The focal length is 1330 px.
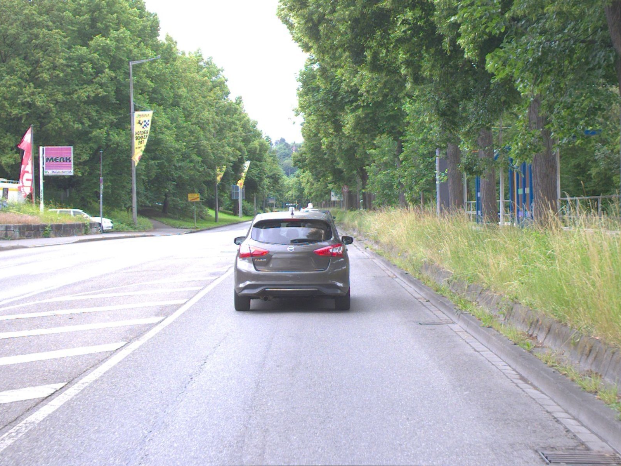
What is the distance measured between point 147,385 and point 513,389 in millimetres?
3198

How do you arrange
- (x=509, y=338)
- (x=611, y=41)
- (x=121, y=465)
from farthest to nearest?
(x=611, y=41) → (x=509, y=338) → (x=121, y=465)

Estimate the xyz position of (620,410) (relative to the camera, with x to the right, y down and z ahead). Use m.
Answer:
(2.18, 1.24, 9.34)

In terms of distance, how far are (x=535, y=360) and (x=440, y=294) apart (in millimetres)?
9945

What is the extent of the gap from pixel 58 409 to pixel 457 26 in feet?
50.0

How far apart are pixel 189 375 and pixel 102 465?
4262mm

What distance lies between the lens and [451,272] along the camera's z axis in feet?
82.8

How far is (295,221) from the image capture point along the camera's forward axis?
1953 centimetres

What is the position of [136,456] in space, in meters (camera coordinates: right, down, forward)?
(-1.08, 1.38, 8.31)

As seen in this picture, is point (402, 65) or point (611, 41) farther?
point (402, 65)

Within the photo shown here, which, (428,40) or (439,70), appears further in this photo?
(439,70)

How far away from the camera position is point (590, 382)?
421 inches

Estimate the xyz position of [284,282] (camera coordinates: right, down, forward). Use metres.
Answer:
(-0.37, 0.70, 19.11)

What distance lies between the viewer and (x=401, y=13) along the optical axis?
28.6 metres

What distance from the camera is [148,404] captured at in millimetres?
10628

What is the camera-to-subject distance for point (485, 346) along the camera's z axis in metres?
15.1

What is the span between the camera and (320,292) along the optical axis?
754 inches

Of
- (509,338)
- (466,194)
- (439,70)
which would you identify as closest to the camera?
(509,338)

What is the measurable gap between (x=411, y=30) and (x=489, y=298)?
11514mm

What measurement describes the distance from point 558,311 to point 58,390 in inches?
213

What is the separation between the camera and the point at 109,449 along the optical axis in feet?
28.0

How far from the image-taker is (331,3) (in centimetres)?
2736

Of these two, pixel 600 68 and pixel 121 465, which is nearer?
pixel 121 465
